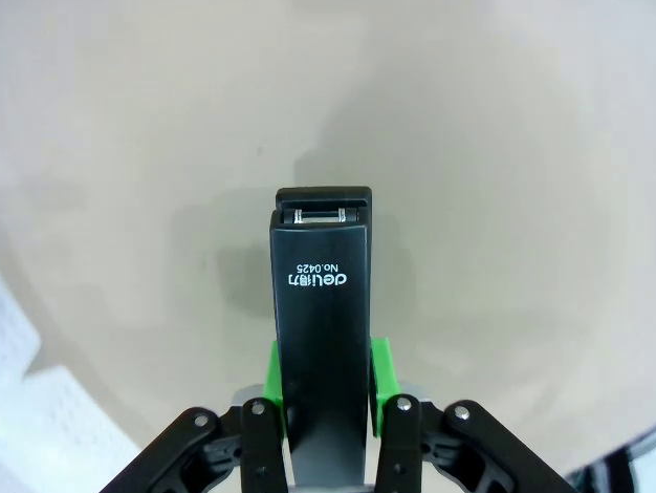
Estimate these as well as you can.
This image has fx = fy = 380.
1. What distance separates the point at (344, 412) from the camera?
12.1 centimeters
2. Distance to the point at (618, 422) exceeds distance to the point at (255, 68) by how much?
11.7 centimeters
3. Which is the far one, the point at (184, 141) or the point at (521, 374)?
the point at (521, 374)
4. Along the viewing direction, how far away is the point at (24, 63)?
12.0 centimeters
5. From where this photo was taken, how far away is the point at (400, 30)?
12.6 centimeters
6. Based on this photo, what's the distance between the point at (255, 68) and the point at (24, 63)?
11.5 centimeters
